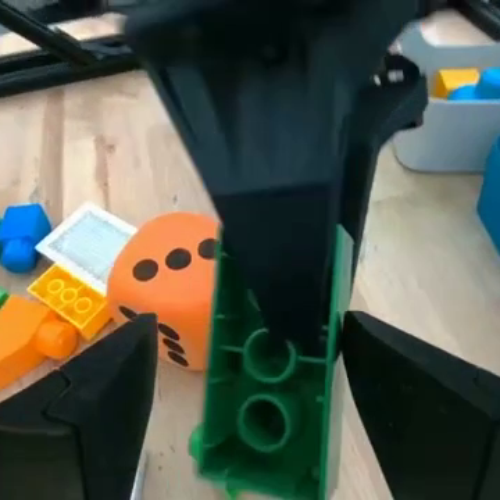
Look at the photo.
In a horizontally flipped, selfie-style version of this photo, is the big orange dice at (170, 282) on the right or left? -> right
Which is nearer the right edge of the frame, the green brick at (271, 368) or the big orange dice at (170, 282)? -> the green brick
